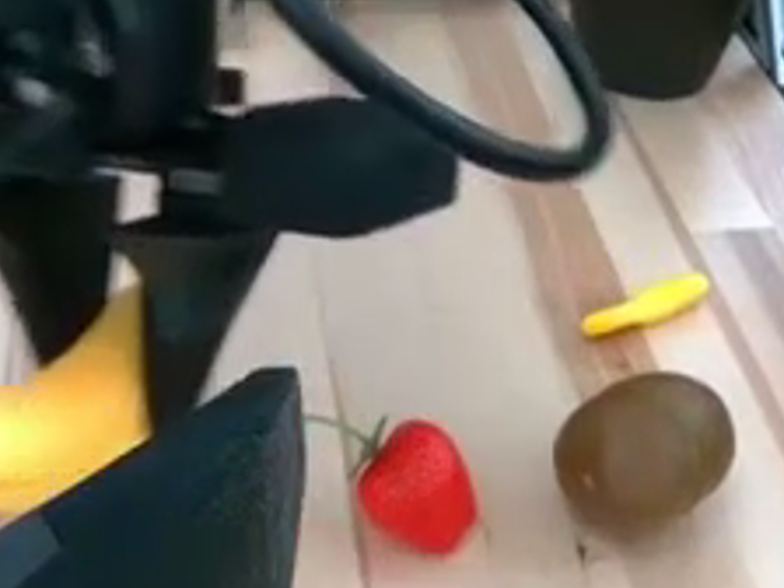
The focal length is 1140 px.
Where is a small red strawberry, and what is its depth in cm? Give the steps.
Location: (414, 481)
Endpoints: (359, 496), (453, 442)
Size in the image = sqrt((453 - 359)^2 + (496 - 442)^2) = 108 px
Physical size ≈ 3.7 cm
Distance from the camera = focal length * physical size / size in the image = 1140 * 3.7 / 108 = 39.1 cm
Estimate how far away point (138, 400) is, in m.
0.315
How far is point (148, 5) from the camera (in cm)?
26.2
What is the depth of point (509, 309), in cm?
49.2
